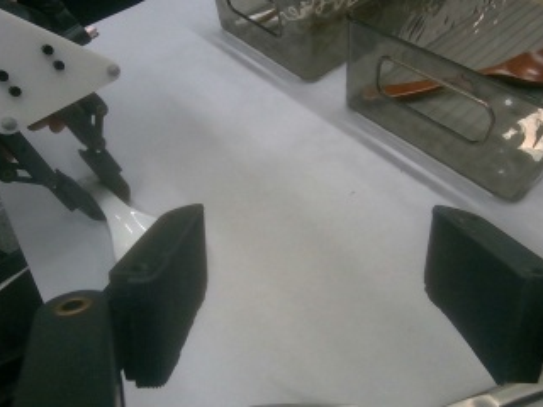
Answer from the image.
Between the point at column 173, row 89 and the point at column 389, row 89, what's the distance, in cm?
19.6
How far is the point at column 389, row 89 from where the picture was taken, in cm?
29.7
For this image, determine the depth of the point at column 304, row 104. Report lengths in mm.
316
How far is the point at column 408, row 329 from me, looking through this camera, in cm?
19.7
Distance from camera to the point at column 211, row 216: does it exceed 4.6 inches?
Yes.
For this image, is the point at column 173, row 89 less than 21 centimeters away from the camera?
No.
